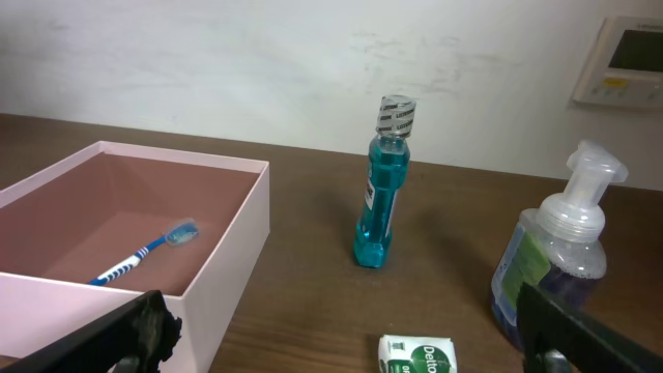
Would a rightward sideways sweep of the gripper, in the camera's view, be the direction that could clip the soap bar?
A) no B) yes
B)
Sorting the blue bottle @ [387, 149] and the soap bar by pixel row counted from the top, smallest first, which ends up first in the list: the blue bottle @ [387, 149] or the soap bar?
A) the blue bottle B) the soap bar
A)
